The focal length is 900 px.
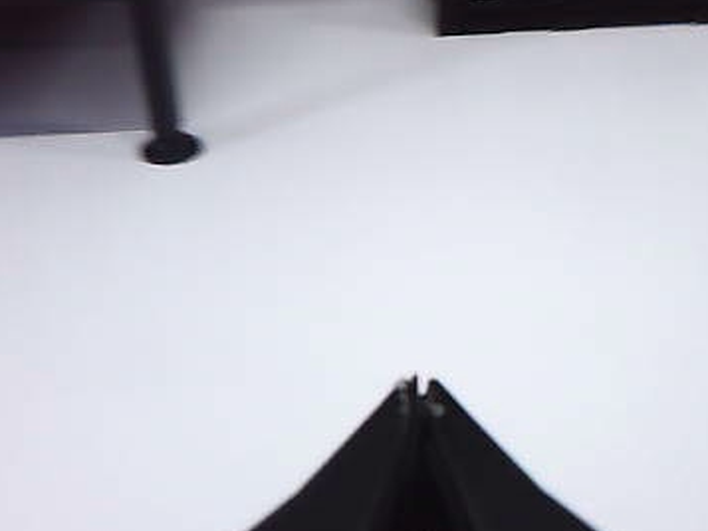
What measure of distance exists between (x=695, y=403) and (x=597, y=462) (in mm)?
42

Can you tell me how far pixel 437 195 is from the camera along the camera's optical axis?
1.290ft

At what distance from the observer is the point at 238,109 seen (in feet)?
1.550

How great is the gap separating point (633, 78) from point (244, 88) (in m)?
0.215

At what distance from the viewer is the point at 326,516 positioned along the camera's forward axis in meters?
0.091

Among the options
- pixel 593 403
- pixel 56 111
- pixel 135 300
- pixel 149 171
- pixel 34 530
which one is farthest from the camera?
pixel 56 111

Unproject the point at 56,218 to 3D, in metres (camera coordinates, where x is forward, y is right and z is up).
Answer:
(0.387, -0.124, 0.020)

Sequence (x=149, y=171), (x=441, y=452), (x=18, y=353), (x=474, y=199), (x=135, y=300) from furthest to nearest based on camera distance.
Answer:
(x=149, y=171) → (x=474, y=199) → (x=135, y=300) → (x=18, y=353) → (x=441, y=452)

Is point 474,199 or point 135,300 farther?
point 474,199

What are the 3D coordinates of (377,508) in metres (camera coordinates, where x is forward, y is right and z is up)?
(0.093, 0.002, -0.025)

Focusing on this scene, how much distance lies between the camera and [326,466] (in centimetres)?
10.4

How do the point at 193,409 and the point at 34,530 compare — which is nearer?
the point at 34,530

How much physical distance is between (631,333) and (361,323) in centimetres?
9.5

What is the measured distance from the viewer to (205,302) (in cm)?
33.5

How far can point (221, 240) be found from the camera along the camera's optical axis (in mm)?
369

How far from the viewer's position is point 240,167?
1.378ft

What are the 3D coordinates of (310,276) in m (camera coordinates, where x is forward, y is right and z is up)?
(0.346, -0.017, -0.004)

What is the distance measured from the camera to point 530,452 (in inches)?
10.58

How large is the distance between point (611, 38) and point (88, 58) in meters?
0.313

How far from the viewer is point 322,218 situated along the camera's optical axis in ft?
1.245

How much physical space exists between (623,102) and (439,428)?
391 mm

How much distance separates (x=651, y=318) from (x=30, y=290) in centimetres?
22.8

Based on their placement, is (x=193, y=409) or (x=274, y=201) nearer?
(x=193, y=409)
